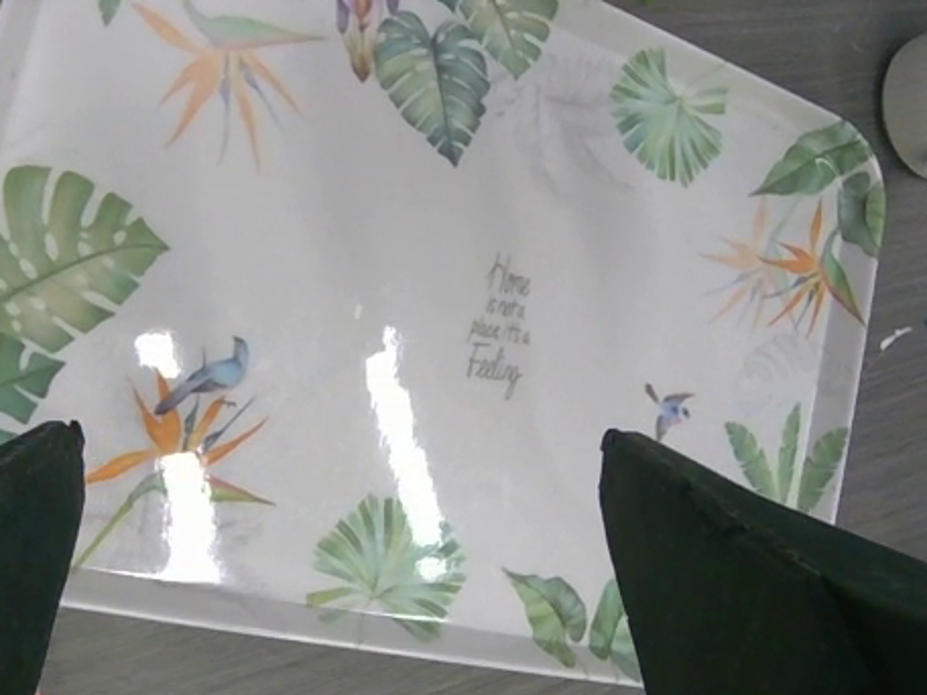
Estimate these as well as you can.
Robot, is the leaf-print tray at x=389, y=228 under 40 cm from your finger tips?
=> Yes.
